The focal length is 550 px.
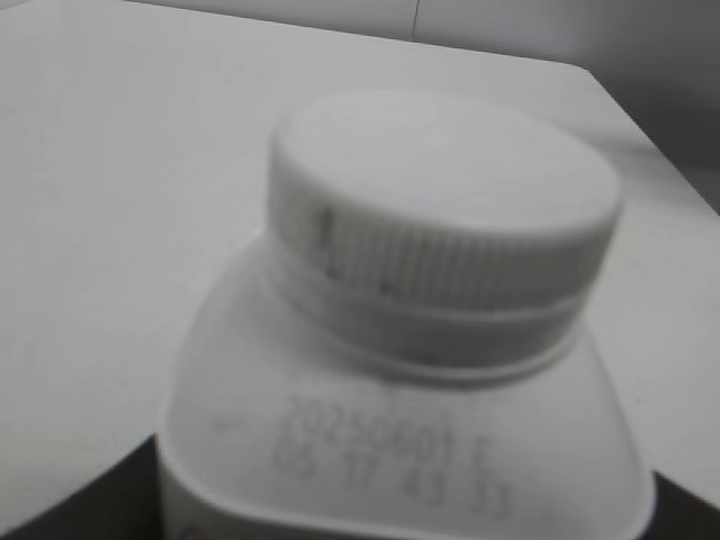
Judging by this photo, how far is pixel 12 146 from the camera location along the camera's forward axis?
31.4 centimetres

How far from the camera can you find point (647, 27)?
0.585 m

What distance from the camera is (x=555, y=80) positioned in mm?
544

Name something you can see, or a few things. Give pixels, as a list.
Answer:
- ribbed cap [443,203]

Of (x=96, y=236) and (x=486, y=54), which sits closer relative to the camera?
(x=96, y=236)

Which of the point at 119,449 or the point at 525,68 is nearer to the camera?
the point at 119,449

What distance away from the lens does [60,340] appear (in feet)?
0.663

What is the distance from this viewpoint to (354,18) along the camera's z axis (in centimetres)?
61.0

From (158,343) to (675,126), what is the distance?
63.9 cm

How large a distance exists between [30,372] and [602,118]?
0.446 m

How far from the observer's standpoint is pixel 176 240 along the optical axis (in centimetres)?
26.0

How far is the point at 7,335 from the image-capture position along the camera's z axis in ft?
0.660

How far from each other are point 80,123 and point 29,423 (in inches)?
9.14

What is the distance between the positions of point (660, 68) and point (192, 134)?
516 millimetres

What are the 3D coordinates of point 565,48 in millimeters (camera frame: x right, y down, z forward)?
(222, -220, 605)

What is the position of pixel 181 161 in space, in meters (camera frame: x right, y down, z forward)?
(-0.104, -0.052, 0.323)

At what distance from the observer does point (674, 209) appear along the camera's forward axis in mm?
343

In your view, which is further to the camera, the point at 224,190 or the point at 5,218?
the point at 224,190
